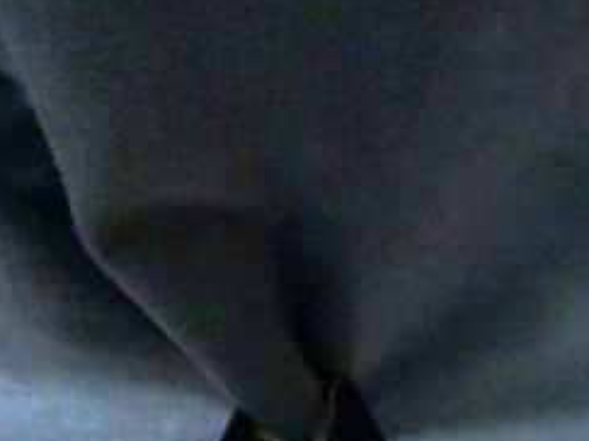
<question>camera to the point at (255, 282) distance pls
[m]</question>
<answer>Roughly 0.111 m.</answer>
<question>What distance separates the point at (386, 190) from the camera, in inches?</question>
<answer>The camera is 4.2 in from the point at (386, 190).</answer>
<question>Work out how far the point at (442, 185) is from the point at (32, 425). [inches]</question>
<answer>Around 2.8 in.</answer>
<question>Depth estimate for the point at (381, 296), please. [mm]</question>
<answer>Roughly 111 mm.</answer>
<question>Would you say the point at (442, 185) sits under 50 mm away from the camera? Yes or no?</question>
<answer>no</answer>
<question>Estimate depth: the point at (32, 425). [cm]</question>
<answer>Around 12.1 cm.</answer>
